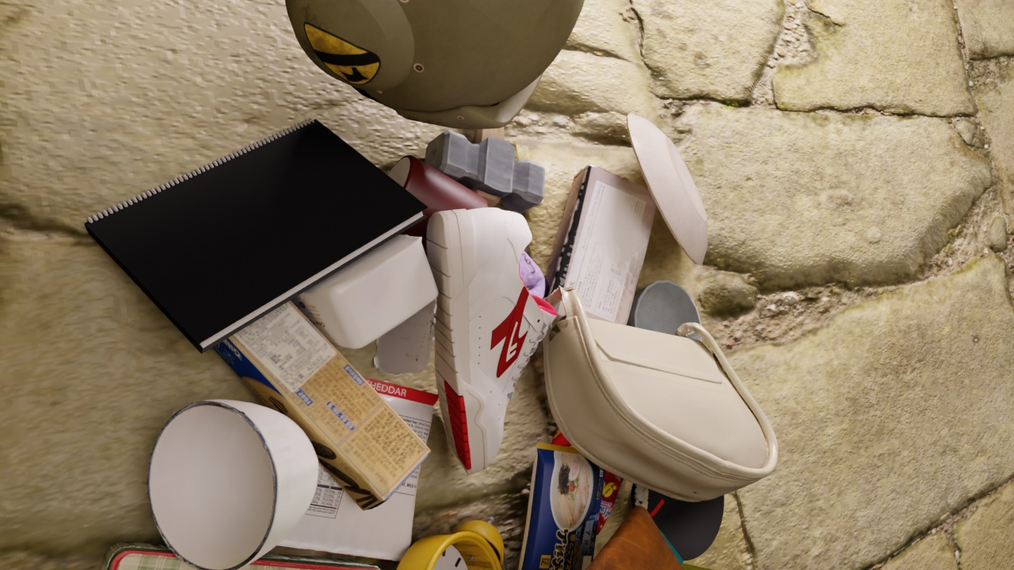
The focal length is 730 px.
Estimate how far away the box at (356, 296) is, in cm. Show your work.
Endpoints: (293, 300), (436, 300)
Real size ≈ 11.9 cm
Size in the image = 436 - 293 = 143 px
Distance = focal length × real size / size in the image = 730 × 11.9 / 143 = 60.7 cm
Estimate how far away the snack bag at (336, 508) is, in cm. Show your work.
Endpoints: (375, 380), (343, 555)
Real size ≈ 14.8 cm
Size in the image = √((375 - 343)² + (555 - 380)²) = 178 px
Distance = focal length × real size / size in the image = 730 × 14.8 / 178 = 60.7 cm
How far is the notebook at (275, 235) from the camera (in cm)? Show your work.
Endpoints: (141, 290), (364, 155)
Real size ≈ 20.2 cm
Size in the image = √((364 - 141)² + (290 - 155)²) = 261 px
Distance = focal length × real size / size in the image = 730 × 20.2 / 261 = 56.5 cm
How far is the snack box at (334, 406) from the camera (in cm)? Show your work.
Endpoints: (248, 325), (398, 488)
Real size ≈ 17.0 cm
Size in the image = √((398 - 248)² + (488 - 325)²) = 222 px
Distance = focal length × real size / size in the image = 730 × 17.0 / 222 = 55.9 cm
